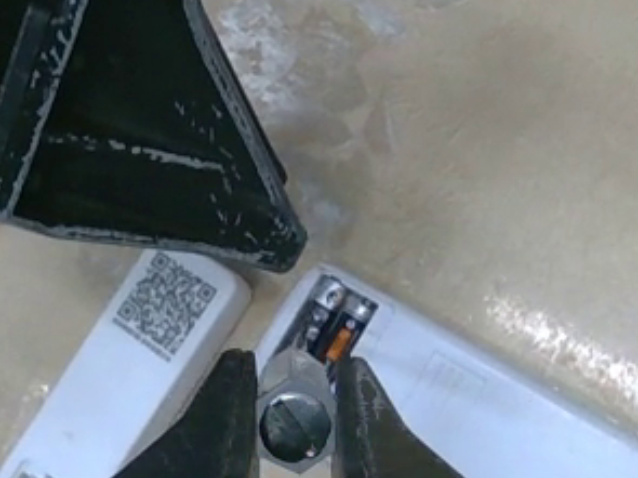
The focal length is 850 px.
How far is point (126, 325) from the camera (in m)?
0.279
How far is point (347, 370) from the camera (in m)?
0.138
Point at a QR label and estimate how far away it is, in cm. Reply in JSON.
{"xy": [171, 299], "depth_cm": 27.7}
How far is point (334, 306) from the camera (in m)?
0.273
